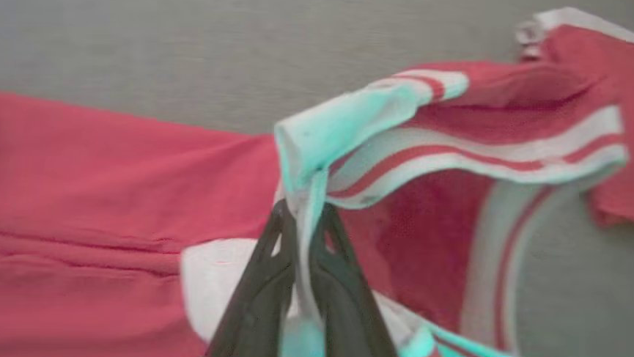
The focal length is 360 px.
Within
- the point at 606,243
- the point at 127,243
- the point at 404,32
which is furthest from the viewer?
the point at 404,32

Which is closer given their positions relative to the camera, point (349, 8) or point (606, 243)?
point (606, 243)

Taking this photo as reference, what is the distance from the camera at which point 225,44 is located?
0.24 m

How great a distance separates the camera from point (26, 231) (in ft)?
0.60

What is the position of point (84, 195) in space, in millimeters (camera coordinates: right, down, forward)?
(-130, 9, 195)

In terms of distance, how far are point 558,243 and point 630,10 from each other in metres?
0.26

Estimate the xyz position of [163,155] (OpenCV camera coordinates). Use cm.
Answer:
(-8.9, -1.3, 20.6)

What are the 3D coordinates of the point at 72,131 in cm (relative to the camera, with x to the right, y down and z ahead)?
(-14.6, -2.8, 20.6)

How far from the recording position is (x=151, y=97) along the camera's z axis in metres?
0.22

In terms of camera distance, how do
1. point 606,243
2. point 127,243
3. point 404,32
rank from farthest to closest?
point 404,32
point 606,243
point 127,243

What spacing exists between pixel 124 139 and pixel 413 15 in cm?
22.5

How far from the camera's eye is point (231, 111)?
0.742ft

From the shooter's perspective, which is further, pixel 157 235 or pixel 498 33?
pixel 498 33

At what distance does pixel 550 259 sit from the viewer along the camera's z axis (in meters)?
0.22

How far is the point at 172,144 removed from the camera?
0.21 m

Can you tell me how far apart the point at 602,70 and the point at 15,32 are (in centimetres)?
38.6

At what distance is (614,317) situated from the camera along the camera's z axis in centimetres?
21.2

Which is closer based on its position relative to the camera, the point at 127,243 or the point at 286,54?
the point at 127,243

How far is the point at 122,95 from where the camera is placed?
22.1cm

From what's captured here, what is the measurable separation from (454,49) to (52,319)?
0.995 feet

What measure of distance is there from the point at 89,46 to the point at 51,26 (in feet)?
0.12

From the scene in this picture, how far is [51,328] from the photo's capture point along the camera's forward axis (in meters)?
0.17

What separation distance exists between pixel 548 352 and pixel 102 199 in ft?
0.86
